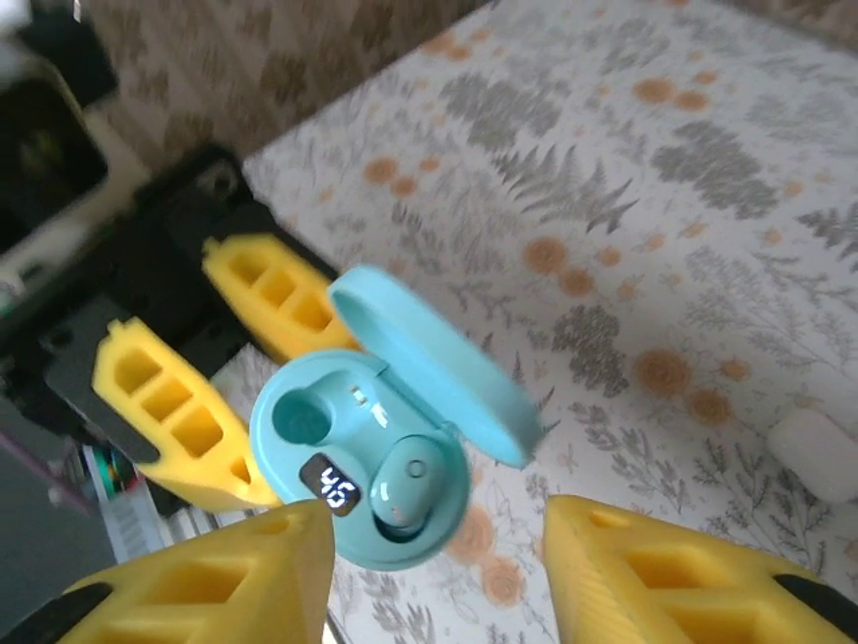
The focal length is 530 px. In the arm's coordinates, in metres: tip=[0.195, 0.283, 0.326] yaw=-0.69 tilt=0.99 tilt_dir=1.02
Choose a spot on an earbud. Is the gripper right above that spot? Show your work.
Earbud: at (409, 476)
Where the gripper would land: (528, 603)
Error right in the image ~ -0.011 m
Error up in the image ~ 0.014 m
Image right, in the arm's axes = (cos(yaw), sin(yaw)) = (cos(-0.69), sin(-0.69)) = (0.771, -0.637)
Image up, in the arm's axes = (-sin(yaw), cos(yaw)) = (0.637, 0.771)
Move = error right * image right + error up * image up = -0.011 * (0.771, -0.637) + 0.014 * (0.637, 0.771) = (0.000, 0.018) m
New position = tip + move = (0.195, 0.283) + (0.000, 0.018) = (0.195, 0.301) m
Distance to move = sqrt(0.000**2 + 0.018**2) = 0.018 m
Lined up (within 0.02 m)? 0.018 < 0.02, so yes
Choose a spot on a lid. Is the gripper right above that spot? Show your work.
Lid: at (436, 362)
Where the gripper would land: (528, 603)
Error right in the image ~ 0.001 m
Error up in the image ~ 0.028 m
Image right, in the arm's axes = (cos(yaw), sin(yaw)) = (cos(-0.69), sin(-0.69)) = (0.771, -0.637)
Image up, in the arm's axes = (-sin(yaw), cos(yaw)) = (0.637, 0.771)
Move = error right * image right + error up * image up = 0.001 * (0.771, -0.637) + 0.028 * (0.637, 0.771) = (0.019, 0.021) m
New position = tip + move = (0.195, 0.283) + (0.019, 0.021) = (0.214, 0.304) m
Distance to move = sqrt(0.019**2 + 0.021**2) = 0.028 m
Lined up (within 0.02 m)? 0.028 >= 0.02, so no
